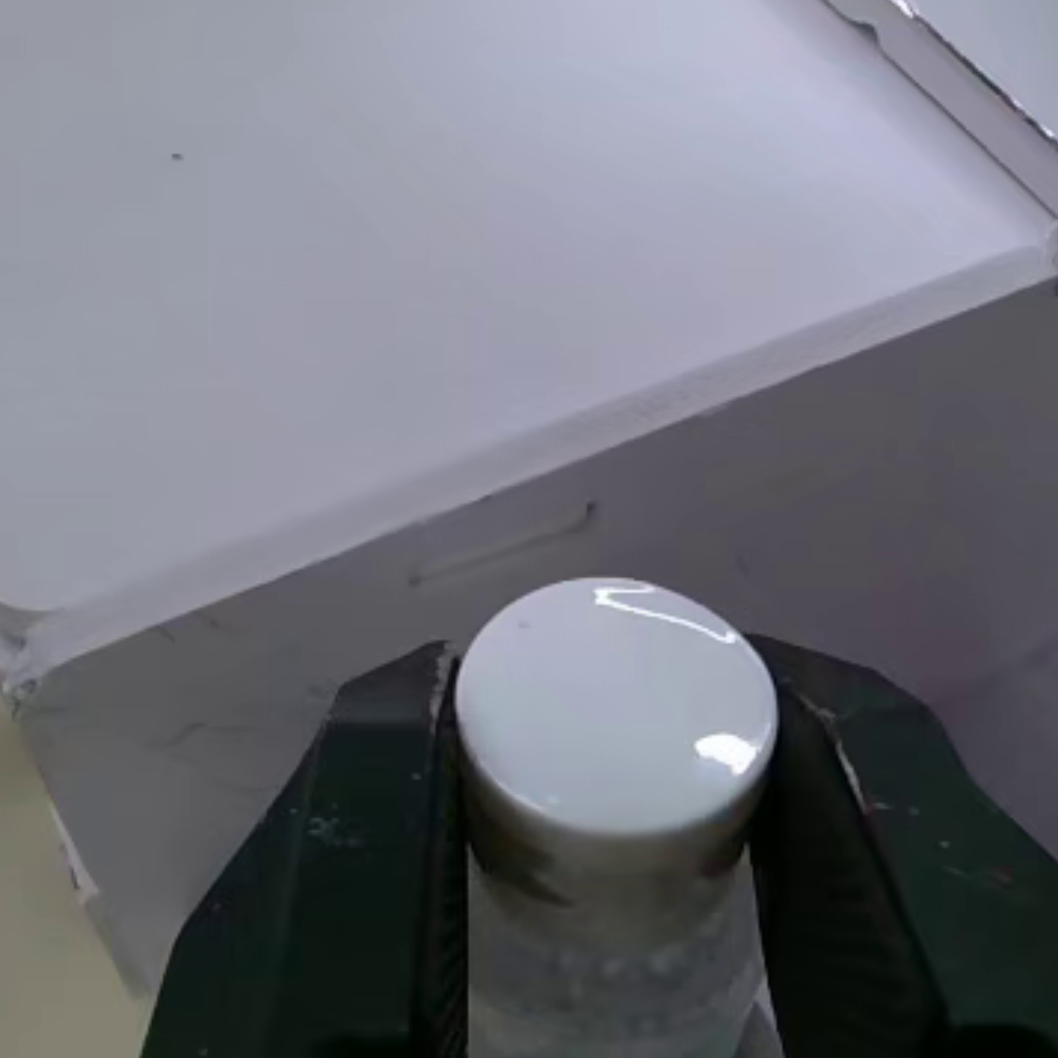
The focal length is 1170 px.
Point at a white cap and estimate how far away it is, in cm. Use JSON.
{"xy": [614, 706], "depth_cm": 8.3}
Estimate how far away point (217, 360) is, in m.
0.11
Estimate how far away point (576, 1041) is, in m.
0.10
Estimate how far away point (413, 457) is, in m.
0.10
